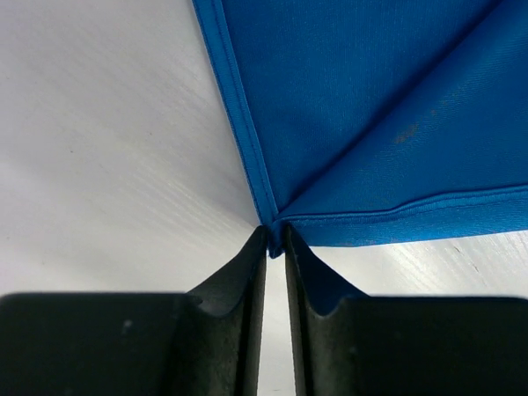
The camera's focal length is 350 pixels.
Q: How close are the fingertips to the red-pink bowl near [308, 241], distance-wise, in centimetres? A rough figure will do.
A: not found
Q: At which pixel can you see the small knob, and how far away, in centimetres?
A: not in this picture
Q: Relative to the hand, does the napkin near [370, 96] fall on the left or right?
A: right
